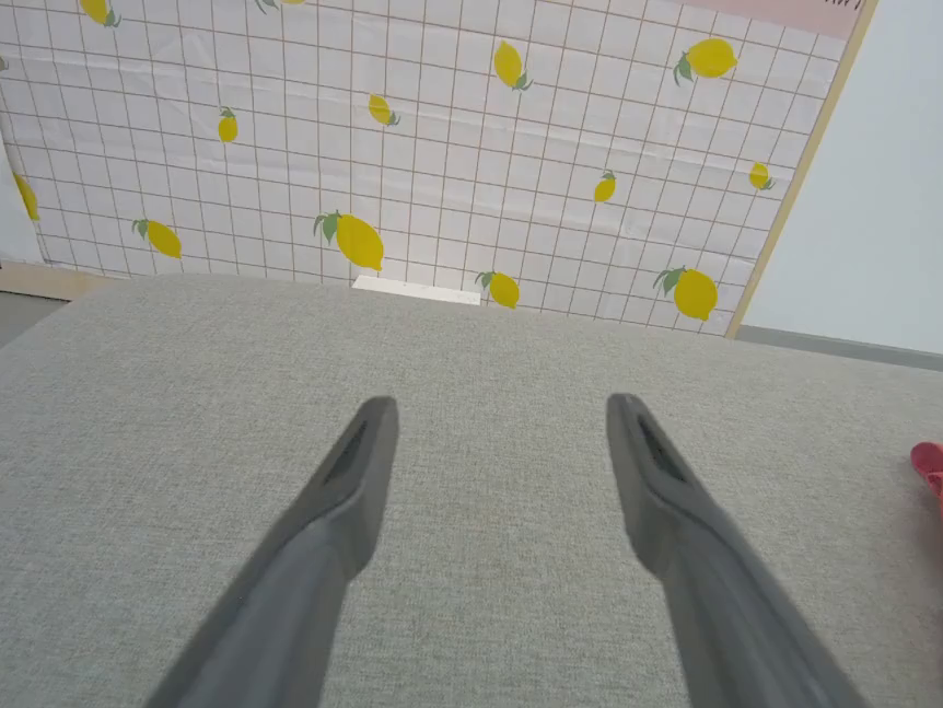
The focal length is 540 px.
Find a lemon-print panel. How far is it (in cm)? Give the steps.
Pixel: (439, 141)
Endpoints: (12, 166), (799, 166)
Size in the image = 799 - 12 = 787 px
Real size ≈ 128.6 cm
Distance from the camera = focal length × real size / size in the image = 540 × 128.6 / 787 = 88.2 cm
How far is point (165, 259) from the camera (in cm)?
96.9
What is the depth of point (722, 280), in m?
0.94
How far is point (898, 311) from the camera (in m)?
1.15
